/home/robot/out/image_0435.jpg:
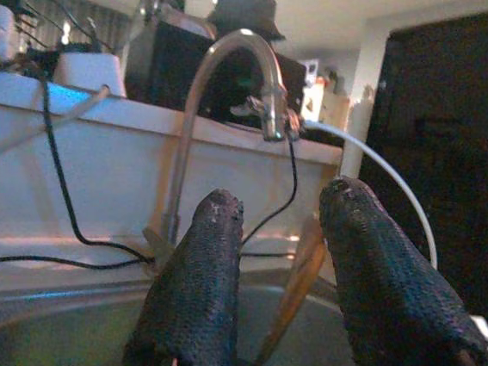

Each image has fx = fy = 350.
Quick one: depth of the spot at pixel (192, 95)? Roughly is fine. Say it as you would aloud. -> forty-seven centimetres
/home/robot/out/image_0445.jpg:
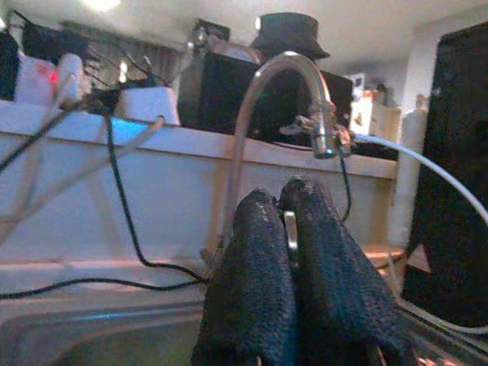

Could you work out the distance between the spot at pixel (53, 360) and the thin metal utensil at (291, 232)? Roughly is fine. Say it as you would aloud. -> thirty-six centimetres
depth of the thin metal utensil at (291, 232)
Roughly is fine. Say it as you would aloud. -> eight centimetres
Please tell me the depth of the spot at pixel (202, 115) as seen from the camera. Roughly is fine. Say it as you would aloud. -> sixty centimetres
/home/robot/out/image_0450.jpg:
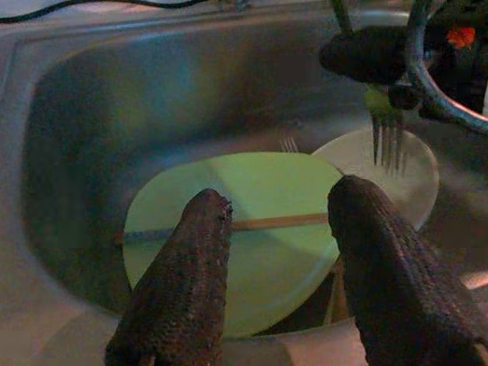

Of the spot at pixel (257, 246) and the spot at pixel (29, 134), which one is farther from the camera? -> the spot at pixel (257, 246)
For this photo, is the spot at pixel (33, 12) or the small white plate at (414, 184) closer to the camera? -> the small white plate at (414, 184)
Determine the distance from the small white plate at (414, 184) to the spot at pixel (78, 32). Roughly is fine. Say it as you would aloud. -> thirty-six centimetres
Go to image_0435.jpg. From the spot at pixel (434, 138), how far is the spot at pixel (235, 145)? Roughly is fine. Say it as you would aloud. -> thirty-two centimetres
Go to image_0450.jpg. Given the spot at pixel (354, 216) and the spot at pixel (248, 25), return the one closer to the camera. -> the spot at pixel (354, 216)
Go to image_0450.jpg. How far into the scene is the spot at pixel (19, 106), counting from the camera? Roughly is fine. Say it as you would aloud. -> twenty-three centimetres
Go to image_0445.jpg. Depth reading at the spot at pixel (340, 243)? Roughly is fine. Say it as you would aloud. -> seven centimetres
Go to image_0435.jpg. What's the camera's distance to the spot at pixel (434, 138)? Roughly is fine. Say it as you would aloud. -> fifty-five centimetres
